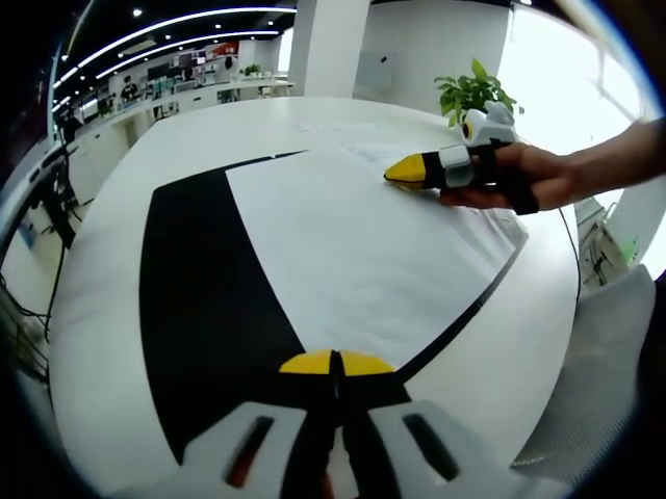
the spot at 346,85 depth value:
238.5 cm.
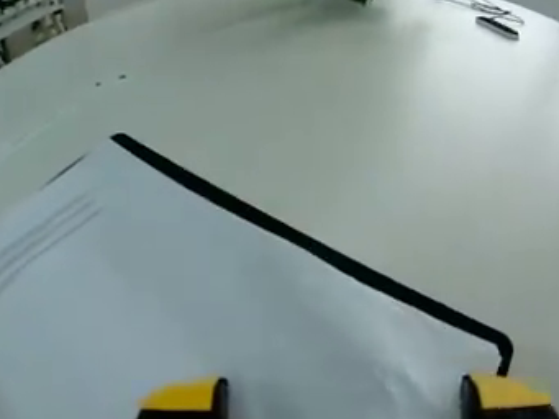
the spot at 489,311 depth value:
14.3 cm.
